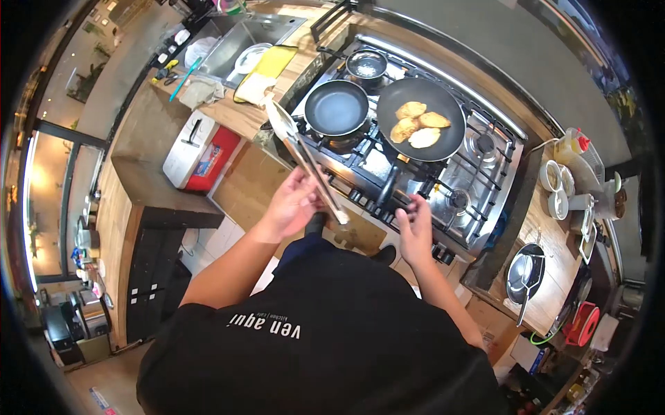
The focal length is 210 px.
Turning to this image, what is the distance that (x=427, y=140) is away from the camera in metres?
0.561

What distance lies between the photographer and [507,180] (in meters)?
0.536

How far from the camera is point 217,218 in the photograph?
61.17 inches

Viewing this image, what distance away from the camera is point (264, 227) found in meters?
0.398

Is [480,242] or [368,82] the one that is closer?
[480,242]

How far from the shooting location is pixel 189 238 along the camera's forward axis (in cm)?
144.6

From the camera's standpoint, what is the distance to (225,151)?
60.21 inches

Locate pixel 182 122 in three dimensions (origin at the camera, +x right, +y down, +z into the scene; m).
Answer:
(-1.273, -0.740, 1.444)

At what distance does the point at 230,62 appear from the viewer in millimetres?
863

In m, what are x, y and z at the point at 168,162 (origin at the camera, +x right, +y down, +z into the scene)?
(-1.250, -0.350, 1.313)

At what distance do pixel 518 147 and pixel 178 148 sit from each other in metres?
2.015

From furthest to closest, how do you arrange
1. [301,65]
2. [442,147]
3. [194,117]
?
[194,117]
[301,65]
[442,147]

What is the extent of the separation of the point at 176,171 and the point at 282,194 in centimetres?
137.5

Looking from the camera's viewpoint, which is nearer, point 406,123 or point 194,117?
point 406,123

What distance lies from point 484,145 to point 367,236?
97.3 centimetres

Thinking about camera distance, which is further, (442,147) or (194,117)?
(194,117)

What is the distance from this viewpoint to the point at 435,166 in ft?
1.961

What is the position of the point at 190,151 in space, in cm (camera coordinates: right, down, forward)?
(-97.9, -39.2, 126.3)

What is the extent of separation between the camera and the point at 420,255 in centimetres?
41.2

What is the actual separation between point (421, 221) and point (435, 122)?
34.0cm

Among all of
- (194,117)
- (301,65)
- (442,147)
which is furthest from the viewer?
(194,117)

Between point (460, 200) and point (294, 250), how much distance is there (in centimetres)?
57.9

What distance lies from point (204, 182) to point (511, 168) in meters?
1.914
